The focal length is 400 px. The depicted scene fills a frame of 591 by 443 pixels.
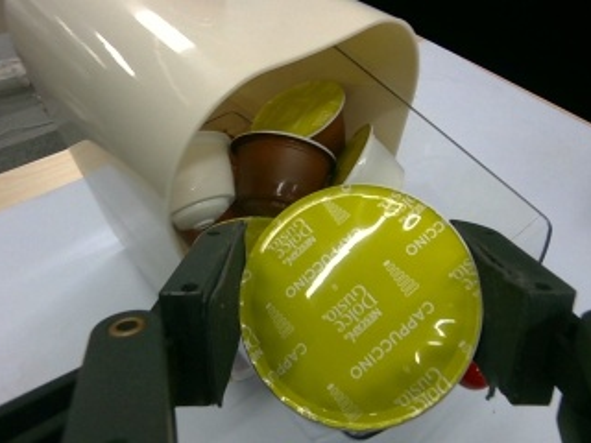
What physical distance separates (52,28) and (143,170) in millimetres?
82

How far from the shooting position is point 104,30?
14.2 cm

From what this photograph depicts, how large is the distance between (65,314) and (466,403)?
0.28 meters

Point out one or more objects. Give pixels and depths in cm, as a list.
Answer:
- yellow-green capsule (362,309): 8.3 cm

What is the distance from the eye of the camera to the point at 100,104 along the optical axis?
0.465 feet

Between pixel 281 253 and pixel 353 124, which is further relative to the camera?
pixel 353 124

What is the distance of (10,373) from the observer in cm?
26.6

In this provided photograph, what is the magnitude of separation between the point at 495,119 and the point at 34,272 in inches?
18.98

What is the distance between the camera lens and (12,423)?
0.06 m

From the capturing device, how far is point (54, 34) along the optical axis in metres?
0.16

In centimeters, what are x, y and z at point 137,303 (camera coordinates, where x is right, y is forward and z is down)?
(-11.5, 29.9, 6.0)

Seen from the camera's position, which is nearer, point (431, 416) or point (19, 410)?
point (19, 410)

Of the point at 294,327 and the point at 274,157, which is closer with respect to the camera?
the point at 294,327

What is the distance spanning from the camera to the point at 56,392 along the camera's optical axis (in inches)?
2.58

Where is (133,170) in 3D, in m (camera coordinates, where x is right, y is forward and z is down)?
(-0.053, 0.135, -0.017)

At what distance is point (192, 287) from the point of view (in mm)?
73

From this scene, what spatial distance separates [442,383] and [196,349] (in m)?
0.05

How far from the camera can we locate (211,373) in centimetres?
7.3
